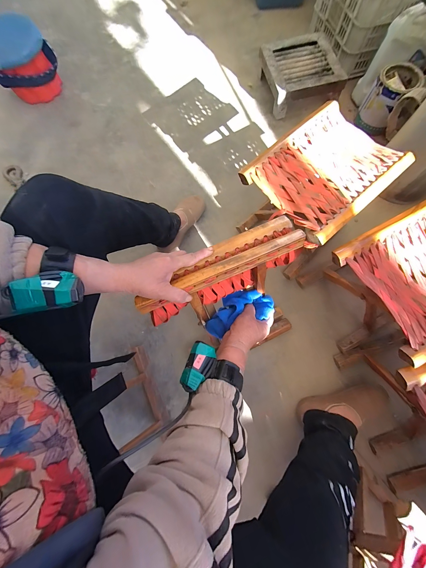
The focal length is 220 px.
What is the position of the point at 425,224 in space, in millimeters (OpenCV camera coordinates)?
(452, -127, 439)

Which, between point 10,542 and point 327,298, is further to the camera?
point 327,298

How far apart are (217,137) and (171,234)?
524 mm

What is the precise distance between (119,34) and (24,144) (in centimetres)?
71.5

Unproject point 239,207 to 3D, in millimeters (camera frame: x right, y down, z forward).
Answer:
(102, -283, 796)

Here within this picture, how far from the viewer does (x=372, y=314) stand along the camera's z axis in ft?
2.035

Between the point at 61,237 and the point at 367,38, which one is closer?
the point at 61,237

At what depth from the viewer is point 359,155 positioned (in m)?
0.476

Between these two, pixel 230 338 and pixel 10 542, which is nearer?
pixel 10 542

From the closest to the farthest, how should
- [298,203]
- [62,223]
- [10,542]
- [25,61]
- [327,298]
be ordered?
1. [10,542]
2. [62,223]
3. [298,203]
4. [327,298]
5. [25,61]

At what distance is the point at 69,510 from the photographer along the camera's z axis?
18.0 cm

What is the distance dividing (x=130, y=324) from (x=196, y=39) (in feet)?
4.248

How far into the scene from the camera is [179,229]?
0.720m

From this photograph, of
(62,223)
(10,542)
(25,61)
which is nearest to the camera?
(10,542)

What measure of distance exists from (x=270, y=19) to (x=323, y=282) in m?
1.341

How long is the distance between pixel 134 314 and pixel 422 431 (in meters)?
0.878

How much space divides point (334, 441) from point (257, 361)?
0.863 ft

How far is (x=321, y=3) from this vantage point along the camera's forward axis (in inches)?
31.94

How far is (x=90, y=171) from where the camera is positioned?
83.3cm

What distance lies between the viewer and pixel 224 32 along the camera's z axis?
0.939 metres

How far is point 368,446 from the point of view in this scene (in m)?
0.599

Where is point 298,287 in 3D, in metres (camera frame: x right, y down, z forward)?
(0.287, 0.008, 0.719)

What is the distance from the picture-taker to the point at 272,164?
0.484 m
